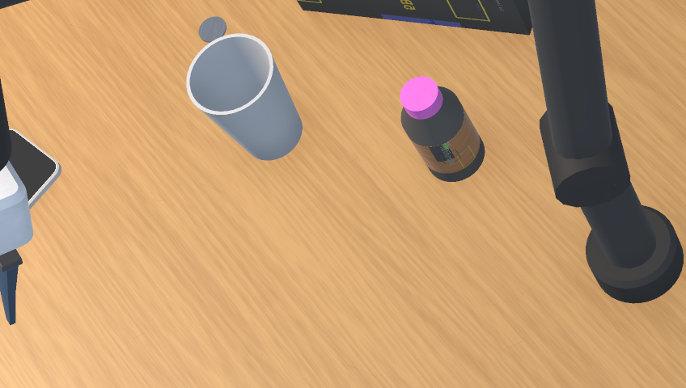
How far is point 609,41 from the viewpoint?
174.6cm

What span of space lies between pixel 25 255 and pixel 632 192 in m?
0.55

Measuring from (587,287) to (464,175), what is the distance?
14.2 centimetres

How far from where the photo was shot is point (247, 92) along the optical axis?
5.903ft

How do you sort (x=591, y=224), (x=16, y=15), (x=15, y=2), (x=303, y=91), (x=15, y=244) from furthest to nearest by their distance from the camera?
(x=16, y=15)
(x=303, y=91)
(x=591, y=224)
(x=15, y=244)
(x=15, y=2)

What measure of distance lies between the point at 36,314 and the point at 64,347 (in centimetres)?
4.3

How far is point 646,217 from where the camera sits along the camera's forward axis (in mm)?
1589

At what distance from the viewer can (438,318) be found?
5.525 ft

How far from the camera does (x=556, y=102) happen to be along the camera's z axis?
1.41 meters

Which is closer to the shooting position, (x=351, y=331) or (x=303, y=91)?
(x=351, y=331)

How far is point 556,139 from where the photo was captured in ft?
4.79

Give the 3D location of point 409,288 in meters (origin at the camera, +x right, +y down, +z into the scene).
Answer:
(0.052, 0.074, 1.704)

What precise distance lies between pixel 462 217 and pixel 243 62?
21.9 centimetres

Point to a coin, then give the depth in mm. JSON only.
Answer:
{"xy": [212, 29], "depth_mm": 1877}

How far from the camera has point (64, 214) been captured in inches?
72.53

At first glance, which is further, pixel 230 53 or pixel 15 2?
pixel 230 53

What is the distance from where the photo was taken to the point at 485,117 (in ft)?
5.75

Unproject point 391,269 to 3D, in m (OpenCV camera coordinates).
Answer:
(0.038, 0.059, 1.717)
